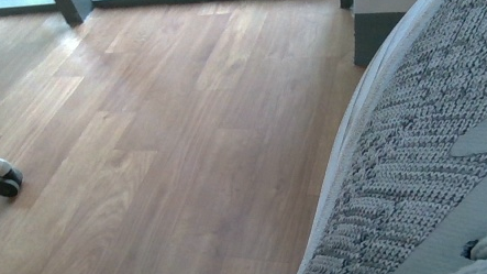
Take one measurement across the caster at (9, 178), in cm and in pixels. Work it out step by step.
True size: about 5.7 cm
Edge pixels: (2, 194), (14, 169)
Size in the image = sqrt((14 - 2)^2 + (194 - 169)^2) = 28 px
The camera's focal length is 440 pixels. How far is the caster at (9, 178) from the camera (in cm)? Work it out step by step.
Depth = focal length * true size / size in the image = 440 * 5.7 / 28 = 89.6 cm
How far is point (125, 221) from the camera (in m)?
0.763
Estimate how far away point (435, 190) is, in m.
0.077
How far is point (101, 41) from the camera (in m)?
1.220
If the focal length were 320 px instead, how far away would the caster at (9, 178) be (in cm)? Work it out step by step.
Depth = focal length * true size / size in the image = 320 * 5.7 / 28 = 65.1 cm
